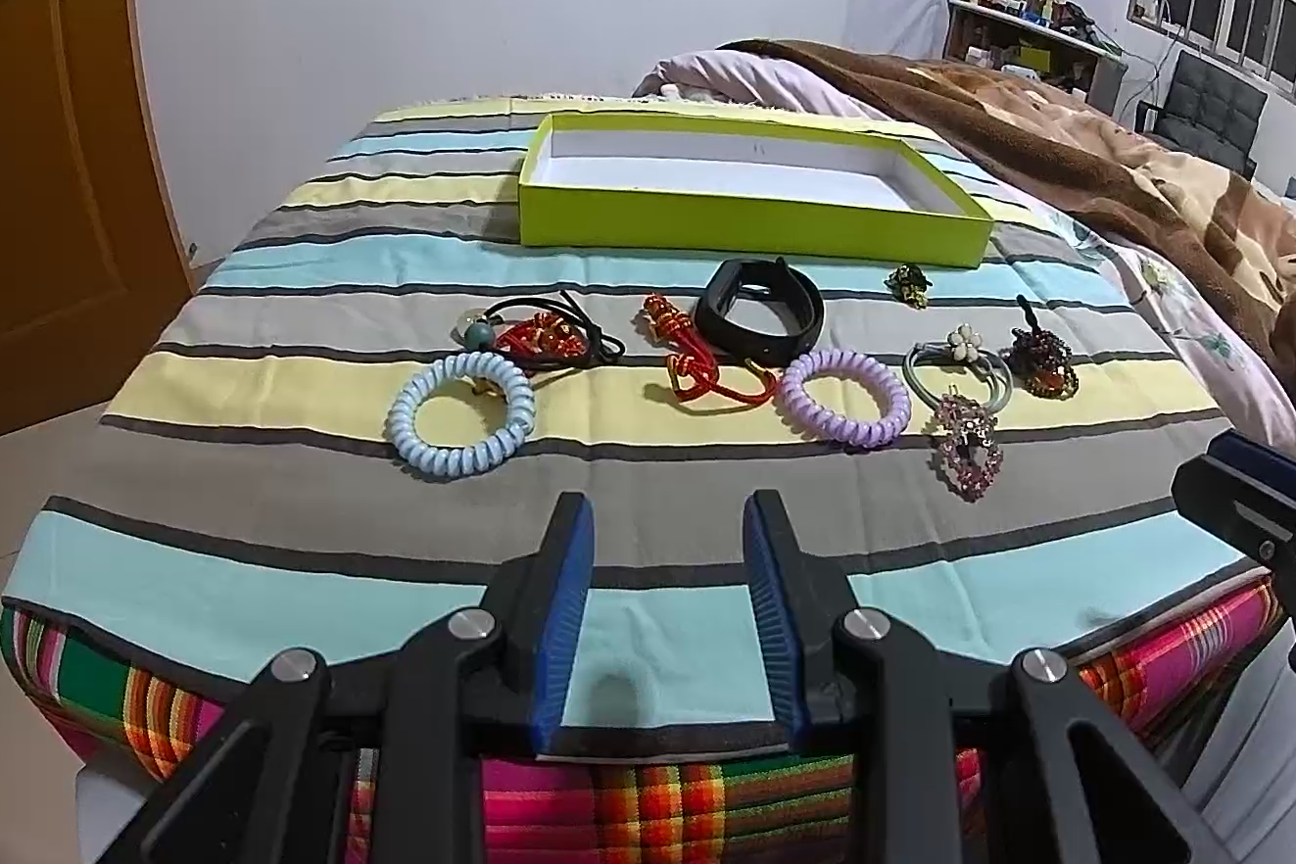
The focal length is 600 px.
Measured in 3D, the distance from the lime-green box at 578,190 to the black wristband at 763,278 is 10.3 cm.
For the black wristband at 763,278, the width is 5.3 cm.
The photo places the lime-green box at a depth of 29.5 cm.
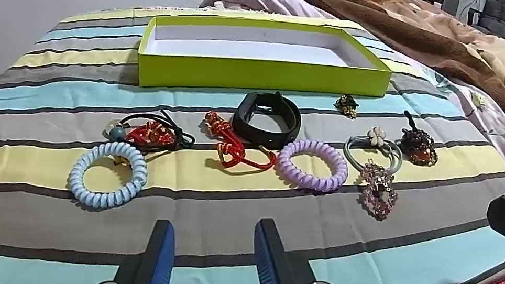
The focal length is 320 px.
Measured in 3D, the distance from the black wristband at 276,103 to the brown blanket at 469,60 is 74.1 cm.
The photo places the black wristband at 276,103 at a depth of 28.7 cm.
